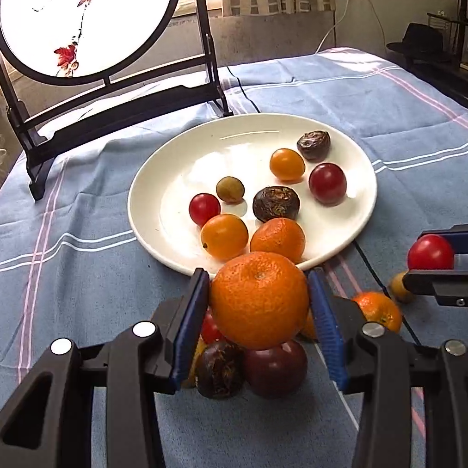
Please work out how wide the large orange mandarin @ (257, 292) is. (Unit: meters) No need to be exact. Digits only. 0.04
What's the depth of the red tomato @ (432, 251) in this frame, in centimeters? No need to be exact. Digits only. 14
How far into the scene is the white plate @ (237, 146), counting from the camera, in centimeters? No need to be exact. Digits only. 37
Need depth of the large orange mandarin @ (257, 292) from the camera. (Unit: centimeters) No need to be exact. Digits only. 11
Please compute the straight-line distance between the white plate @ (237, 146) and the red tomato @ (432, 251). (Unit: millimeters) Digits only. 282
